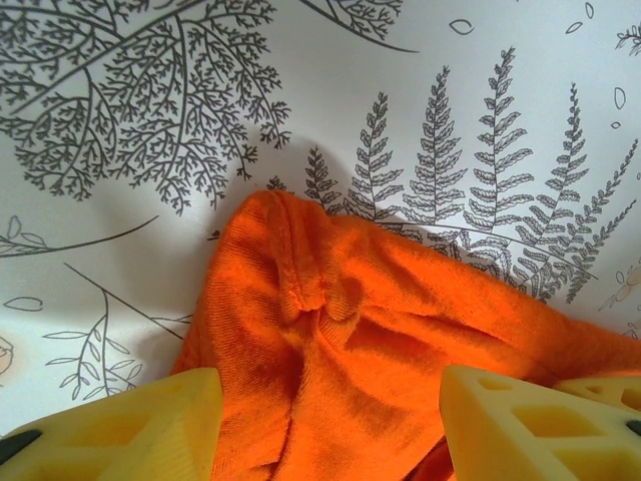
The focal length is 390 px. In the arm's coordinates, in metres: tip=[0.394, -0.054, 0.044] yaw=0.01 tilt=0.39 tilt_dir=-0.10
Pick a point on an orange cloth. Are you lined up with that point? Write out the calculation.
Orange cloth: pixel (331, 323)
Going straight down, the gripper lands at: (317, 357)
Offset right in the picture ≈ 0.004 m
Offset up in the picture ≈ 0.010 m
Picture right, in the arm's axes = (cos(yaw), sin(yaw)) = (cos(0.01), sin(0.01)) = (1.000, 0.010)
Picture up, in the arm's axes = (-sin(yaw), cos(yaw)) = (-0.010, 1.000)
Move = offset right × picture right + offset up × picture up = 0.004 × (1.000, 0.010) + 0.010 × (-0.010, 1.000) = (0.004, 0.010) m
Goal = tip + move = (0.394, -0.054) + (0.004, 0.010) = (0.398, -0.044) m
Length of the move = √(0.004² + 0.010²) = 0.011 m
Lined up (within 0.02 m)? 0.011 < 0.02, so yes
